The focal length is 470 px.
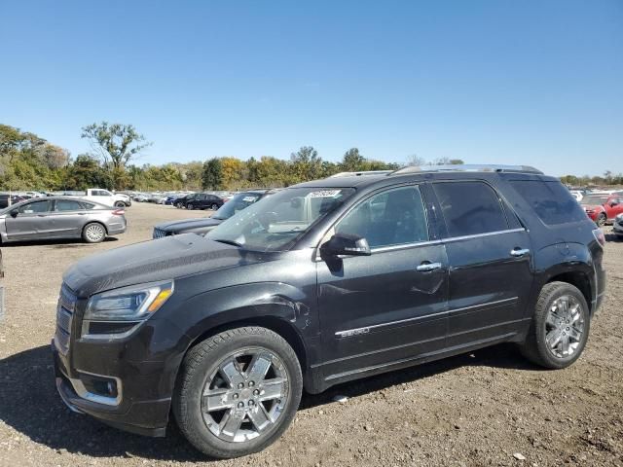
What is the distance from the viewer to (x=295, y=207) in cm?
409

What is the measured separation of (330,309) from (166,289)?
3.56 feet

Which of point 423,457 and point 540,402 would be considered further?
point 540,402

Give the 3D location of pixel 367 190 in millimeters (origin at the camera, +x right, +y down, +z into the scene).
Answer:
(439, -340, 3691)

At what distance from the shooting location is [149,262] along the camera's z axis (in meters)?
3.28

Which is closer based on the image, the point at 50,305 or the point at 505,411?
the point at 505,411

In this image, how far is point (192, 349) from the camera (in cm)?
287

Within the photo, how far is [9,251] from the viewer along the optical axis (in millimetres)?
13117

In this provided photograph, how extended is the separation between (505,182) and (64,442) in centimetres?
416

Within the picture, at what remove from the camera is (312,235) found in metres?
3.37

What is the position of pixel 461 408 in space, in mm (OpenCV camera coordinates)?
(1165, 1354, 3646)

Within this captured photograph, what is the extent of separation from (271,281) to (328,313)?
47cm

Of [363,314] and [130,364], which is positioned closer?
[130,364]

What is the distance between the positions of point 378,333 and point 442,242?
3.02 ft

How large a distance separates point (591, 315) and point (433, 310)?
2.11 meters

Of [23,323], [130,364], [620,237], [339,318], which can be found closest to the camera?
[130,364]

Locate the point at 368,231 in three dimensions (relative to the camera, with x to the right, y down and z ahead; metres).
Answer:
(0.43, -0.02, 3.58)

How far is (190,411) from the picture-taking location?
284 cm

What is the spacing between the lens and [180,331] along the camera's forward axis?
9.17 ft

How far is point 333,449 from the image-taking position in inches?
122

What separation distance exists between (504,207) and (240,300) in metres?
2.61

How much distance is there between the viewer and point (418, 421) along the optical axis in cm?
344

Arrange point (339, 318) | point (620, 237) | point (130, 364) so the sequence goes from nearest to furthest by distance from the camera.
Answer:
1. point (130, 364)
2. point (339, 318)
3. point (620, 237)
